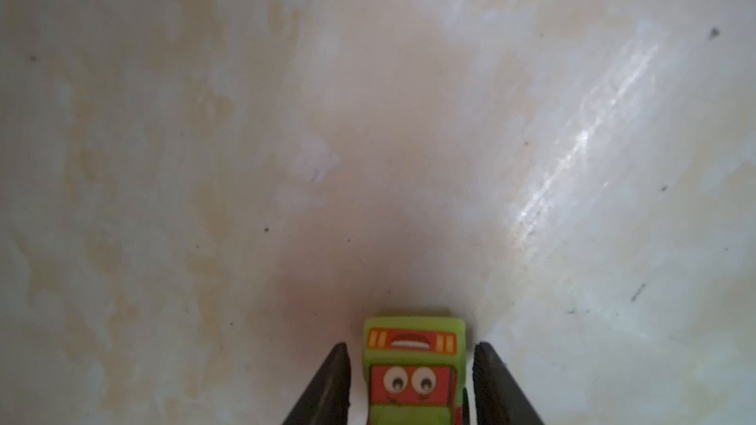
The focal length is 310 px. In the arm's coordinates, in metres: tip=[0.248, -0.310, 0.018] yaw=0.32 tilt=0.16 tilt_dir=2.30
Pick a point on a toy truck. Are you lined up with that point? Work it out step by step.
Toy truck: at (414, 388)
Spot straight below the gripper: (410, 358)
Error right in the picture ~ 0.002 m
Error up in the picture ~ 0.006 m (as if seen from straight overhead; perspective puts the point's pixel below the landing spot)
Picture right, in the arm's axes = (cos(yaw), sin(yaw)) = (cos(0.32), sin(0.32)) = (0.949, 0.315)
Picture up, in the arm's axes = (-sin(yaw), cos(yaw)) = (-0.315, 0.949)
Move = error right * picture right + error up * picture up = 0.002 * (0.949, 0.315) + 0.006 * (-0.315, 0.949) = (0.000, 0.006) m
Goal = tip + move = (0.248, -0.310) + (0.000, 0.006) = (0.248, -0.304) m
Distance to move = sqrt(0.000**2 + 0.006**2) = 0.006 m
Lined up (within 0.02 m)? 0.006 < 0.02, so yes
